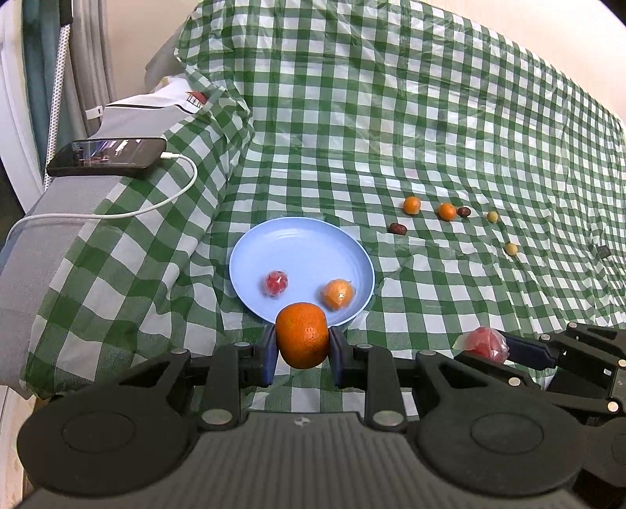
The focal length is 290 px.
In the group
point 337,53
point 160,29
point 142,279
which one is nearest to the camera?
point 142,279

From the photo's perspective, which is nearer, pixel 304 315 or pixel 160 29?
pixel 304 315

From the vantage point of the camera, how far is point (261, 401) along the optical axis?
0.279 m

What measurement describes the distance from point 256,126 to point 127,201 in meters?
0.426

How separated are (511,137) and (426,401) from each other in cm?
86.9

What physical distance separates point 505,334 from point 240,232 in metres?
0.390

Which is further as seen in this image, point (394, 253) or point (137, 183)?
point (394, 253)

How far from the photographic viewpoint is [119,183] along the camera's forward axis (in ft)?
0.879

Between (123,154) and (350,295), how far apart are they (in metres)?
0.337

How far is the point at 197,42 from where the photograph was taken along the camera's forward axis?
0.498m

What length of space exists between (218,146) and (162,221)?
211 millimetres

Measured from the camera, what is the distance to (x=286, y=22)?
1.621 ft

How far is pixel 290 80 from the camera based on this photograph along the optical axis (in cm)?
56.5

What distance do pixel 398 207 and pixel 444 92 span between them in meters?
0.359

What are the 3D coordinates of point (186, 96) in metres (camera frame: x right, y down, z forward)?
(-0.212, -0.297, 0.435)

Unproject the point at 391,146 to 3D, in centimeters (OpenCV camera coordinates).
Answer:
(21.0, -27.4, 63.9)

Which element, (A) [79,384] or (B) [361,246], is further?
(B) [361,246]

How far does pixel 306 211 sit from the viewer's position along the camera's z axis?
491 millimetres

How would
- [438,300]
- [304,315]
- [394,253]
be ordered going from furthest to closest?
[394,253] → [438,300] → [304,315]

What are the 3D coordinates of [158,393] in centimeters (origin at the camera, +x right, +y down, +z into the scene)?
(-3.8, 3.5, 6.4)

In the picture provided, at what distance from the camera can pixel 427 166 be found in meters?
0.648

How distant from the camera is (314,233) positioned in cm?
45.6

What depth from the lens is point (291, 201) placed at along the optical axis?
20.56 inches
